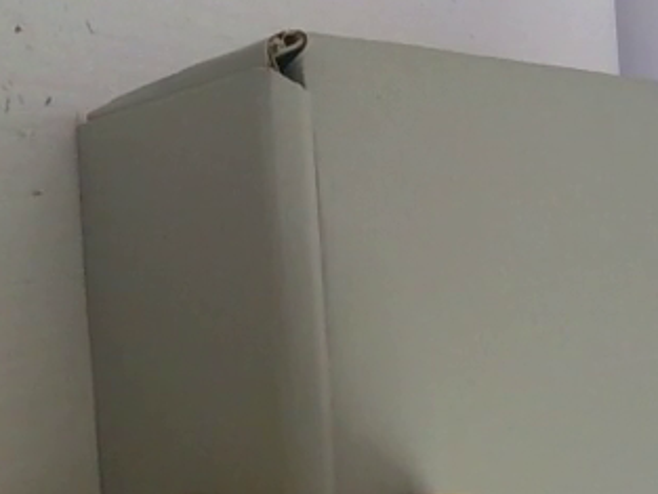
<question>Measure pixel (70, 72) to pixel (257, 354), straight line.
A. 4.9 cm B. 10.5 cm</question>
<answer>A</answer>
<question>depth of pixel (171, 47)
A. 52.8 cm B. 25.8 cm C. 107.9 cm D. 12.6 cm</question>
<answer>D</answer>
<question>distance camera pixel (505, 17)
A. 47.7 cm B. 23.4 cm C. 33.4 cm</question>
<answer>C</answer>
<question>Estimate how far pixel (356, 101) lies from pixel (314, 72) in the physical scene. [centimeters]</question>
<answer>0.6 cm</answer>
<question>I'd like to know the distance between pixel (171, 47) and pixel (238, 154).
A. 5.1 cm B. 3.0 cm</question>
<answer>A</answer>
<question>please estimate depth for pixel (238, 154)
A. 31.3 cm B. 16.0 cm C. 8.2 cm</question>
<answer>C</answer>
